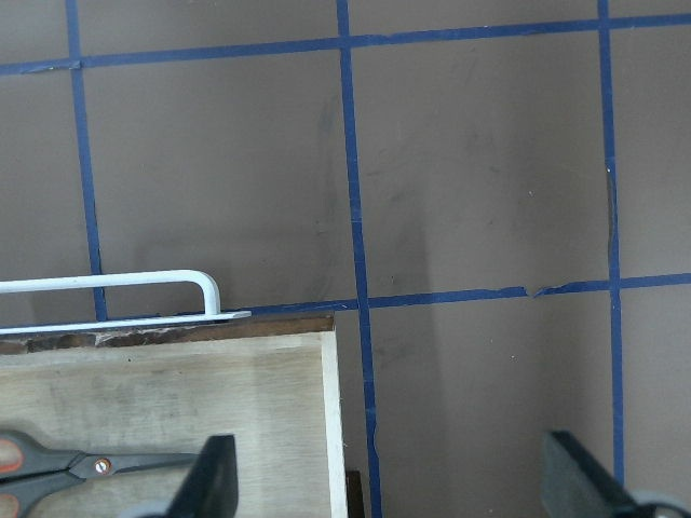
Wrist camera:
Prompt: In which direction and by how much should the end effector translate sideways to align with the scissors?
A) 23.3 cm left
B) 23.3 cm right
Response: A

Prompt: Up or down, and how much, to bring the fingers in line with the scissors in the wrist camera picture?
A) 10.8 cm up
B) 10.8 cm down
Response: B

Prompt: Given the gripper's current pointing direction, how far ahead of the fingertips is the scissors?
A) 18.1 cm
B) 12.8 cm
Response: A

